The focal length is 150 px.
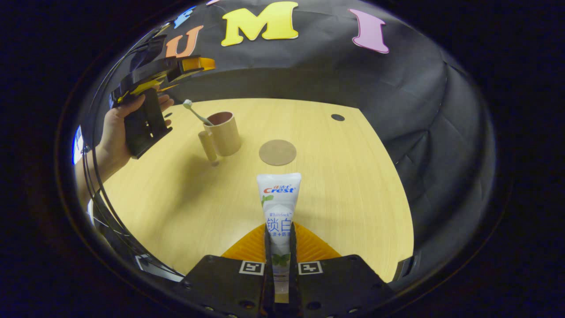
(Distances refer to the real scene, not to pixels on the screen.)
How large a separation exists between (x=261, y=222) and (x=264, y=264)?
0.536 ft

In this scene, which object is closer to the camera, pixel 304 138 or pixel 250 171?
pixel 250 171

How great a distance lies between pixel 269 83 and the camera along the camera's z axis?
0.543 meters

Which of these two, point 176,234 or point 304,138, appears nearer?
point 176,234

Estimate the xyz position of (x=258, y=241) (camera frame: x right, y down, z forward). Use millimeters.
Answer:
(-20, 75, 101)

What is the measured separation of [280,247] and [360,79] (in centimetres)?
68.9

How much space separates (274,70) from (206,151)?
0.495m

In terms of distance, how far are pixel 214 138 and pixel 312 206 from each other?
0.837 feet

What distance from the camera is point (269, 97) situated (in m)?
0.602

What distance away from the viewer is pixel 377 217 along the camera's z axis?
0.221 m

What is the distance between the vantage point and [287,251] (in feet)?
0.342

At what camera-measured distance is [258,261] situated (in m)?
0.072

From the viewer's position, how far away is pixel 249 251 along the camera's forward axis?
84 millimetres

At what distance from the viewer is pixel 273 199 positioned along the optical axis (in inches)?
5.63

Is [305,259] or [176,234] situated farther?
[176,234]

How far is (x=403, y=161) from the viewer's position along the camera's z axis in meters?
0.636

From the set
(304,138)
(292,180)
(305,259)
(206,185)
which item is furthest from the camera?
(304,138)

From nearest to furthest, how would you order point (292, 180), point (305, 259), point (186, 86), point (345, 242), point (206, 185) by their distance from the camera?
point (305, 259), point (292, 180), point (345, 242), point (206, 185), point (186, 86)

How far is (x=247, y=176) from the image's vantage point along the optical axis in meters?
0.286

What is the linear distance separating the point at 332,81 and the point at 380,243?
65.5 centimetres

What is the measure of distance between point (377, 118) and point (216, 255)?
0.821 meters

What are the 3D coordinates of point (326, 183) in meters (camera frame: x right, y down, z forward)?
(0.091, 0.047, 0.282)

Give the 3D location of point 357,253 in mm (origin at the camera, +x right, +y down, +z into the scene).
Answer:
(129, 178, 173)
